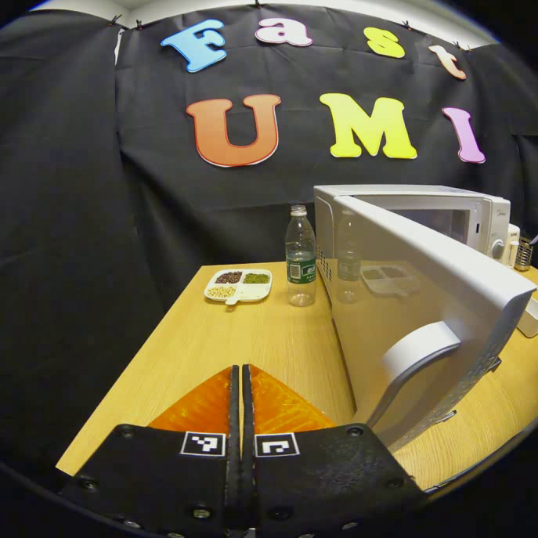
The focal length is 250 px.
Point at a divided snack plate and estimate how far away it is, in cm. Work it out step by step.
Pixel: (248, 292)
Edges: (206, 287), (270, 287)
Size in pixels = 270 - 206 = 64 px
Actual size ~ 15.6 cm
Depth = focal length * actual size / size in pixels = 250 * 15.6 / 64 = 60.9 cm
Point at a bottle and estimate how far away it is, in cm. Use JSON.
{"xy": [301, 243], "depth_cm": 47.2}
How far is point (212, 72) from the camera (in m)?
0.65
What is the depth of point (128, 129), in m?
0.70
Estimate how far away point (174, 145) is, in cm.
72.7
